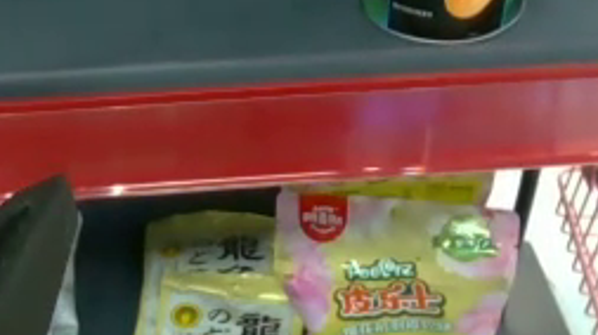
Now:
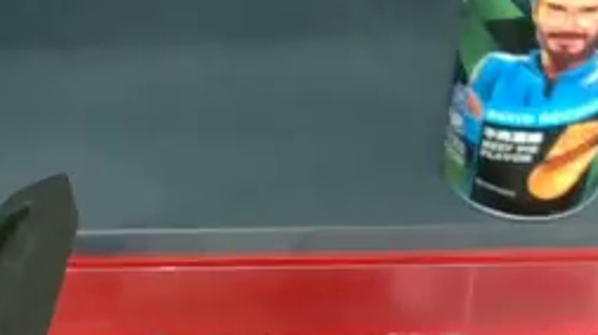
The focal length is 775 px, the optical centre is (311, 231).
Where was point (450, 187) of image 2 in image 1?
[370, 19]
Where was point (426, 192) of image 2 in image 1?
[346, 26]
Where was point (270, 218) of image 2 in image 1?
[184, 54]
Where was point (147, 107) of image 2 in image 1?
out of view
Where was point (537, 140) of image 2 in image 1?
out of view
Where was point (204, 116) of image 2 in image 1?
out of view
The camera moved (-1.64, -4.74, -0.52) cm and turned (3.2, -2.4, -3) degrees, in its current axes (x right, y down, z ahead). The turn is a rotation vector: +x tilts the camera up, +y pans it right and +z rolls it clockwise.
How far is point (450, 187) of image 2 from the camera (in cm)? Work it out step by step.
Same point in image 1: (370, 19)
Lens distortion: small
With the camera's turn undone = (370, 19) rotated by (-3.2, 2.4, 3) degrees = (412, 68)
Disparity in y = 68 - 187 = -119 px
Pixels from centre = 68 - 231 = -163 px
Depth = (focal length * move down - pixels from centre * move ahead) / disparity = (775 * (-4.74) - (-163) * (-0.52)) / (-119) = (-3673.5 - 84.76) / (-119) = -3758.26 / (-119) = 31.6 cm
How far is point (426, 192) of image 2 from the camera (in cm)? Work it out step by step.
Same point in image 1: (346, 26)
Lens distortion: small
With the camera's turn undone = (346, 26) rotated by (-3.2, 2.4, 3) degrees = (387, 74)
Disparity in y = 74 - 192 = -118 px
Pixels from centre = 74 - 231 = -157 px
Depth = (focal length * move down - pixels from centre * move ahead) / disparity = (775 * (-4.74) - (-157) * (-0.52)) / (-118) = (-3673.5 - 81.64) / (-118) = -3755.14 / (-118) = 31.8 cm
